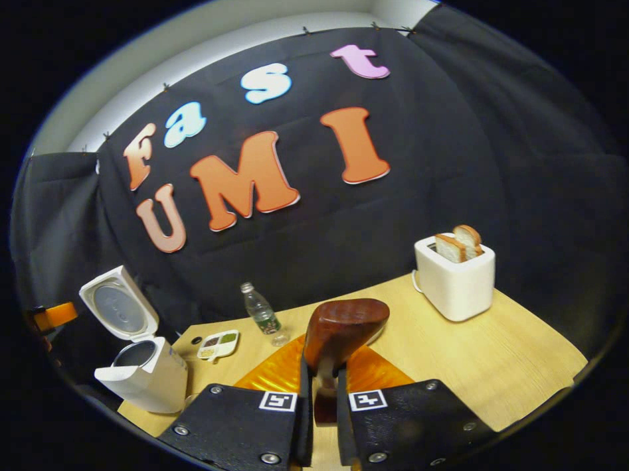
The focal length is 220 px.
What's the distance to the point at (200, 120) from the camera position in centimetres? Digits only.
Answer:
63.0
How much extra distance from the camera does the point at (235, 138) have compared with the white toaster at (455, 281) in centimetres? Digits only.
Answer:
31.5
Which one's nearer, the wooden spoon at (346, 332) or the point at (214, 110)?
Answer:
wooden spoon at (346, 332)
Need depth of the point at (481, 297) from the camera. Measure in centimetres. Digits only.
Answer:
31.8
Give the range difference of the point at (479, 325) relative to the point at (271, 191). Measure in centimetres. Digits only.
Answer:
-37.6
